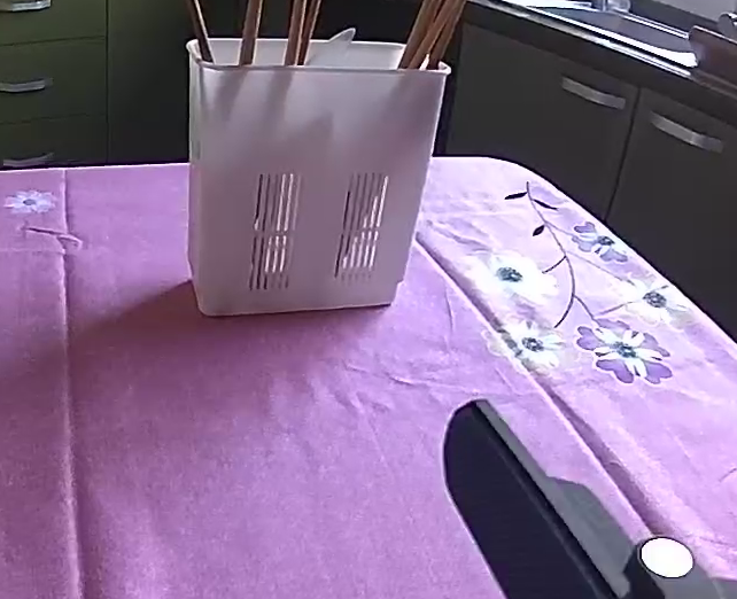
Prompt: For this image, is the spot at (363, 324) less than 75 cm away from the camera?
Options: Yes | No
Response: Yes

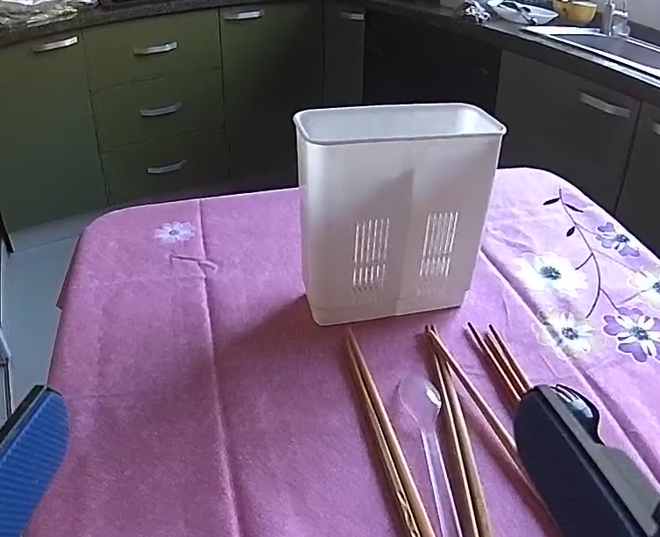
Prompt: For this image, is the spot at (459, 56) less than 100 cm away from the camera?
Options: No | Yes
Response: No

